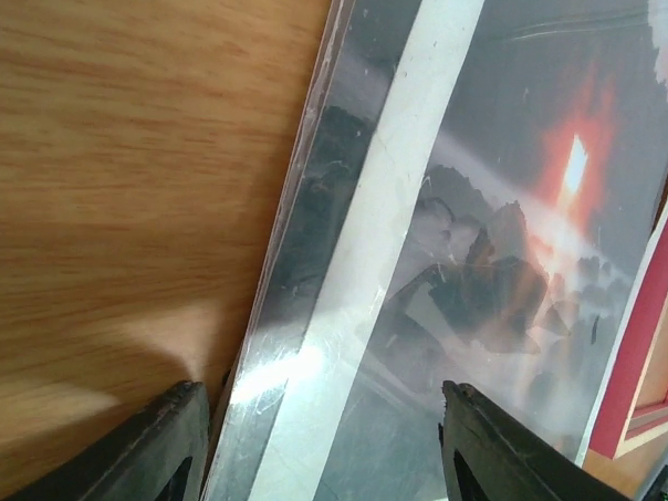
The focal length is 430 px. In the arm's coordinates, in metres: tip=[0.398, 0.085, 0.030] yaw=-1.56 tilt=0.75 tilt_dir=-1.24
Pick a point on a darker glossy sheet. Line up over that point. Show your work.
Darker glossy sheet: at (302, 246)
Where the gripper would land: (277, 375)
Error right in the picture ~ 0.007 m
Error up in the picture ~ 0.033 m
Picture right, in the arm's axes = (cos(yaw), sin(yaw)) = (cos(-1.56), sin(-1.56)) = (0.011, -1.000)
Picture up, in the arm's axes = (-sin(yaw), cos(yaw)) = (1.000, 0.011)
Move = error right * picture right + error up * picture up = 0.007 * (0.011, -1.000) + 0.033 * (1.000, 0.011) = (0.033, -0.007) m
Goal = tip + move = (0.398, 0.085) + (0.033, -0.007) = (0.431, 0.078) m
Distance to move = sqrt(0.033**2 + (-0.007)**2) = 0.034 m
Lined up before the move (within 0.02 m)? 0.034 >= 0.02, so no
